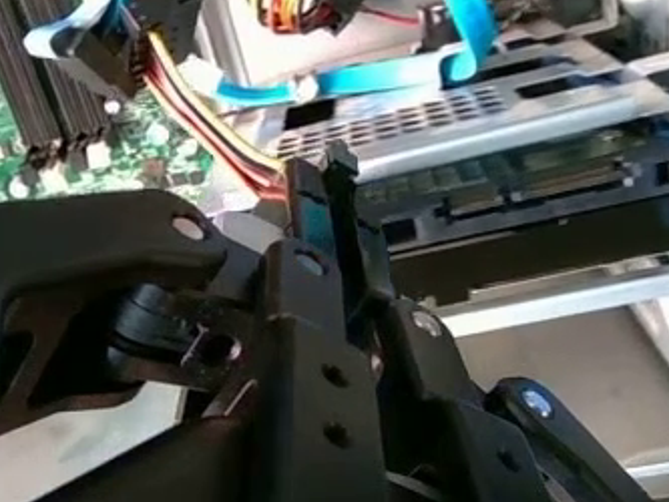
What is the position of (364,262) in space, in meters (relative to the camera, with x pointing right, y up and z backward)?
(0.005, -0.002, -0.140)

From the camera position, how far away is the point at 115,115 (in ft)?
0.98

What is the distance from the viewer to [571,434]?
0.12 meters

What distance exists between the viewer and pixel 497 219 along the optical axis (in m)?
0.17

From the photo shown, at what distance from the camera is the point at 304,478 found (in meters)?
0.08

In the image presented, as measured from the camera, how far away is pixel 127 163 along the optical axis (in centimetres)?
30.7

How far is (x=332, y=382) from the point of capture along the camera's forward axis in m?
0.10

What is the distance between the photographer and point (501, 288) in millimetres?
179

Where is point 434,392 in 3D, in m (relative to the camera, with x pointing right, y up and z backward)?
(0.014, -0.020, -0.114)

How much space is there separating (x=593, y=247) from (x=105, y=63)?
110 mm

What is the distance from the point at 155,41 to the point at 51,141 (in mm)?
151

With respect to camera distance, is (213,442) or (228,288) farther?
(228,288)

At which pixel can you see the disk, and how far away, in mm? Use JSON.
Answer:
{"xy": [533, 203], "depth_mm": 171}

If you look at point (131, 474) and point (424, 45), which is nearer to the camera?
point (131, 474)

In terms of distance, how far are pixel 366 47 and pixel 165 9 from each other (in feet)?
0.48

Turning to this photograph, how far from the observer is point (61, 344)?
10.2 centimetres

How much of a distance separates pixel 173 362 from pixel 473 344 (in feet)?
0.63

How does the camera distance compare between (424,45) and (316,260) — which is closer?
(316,260)
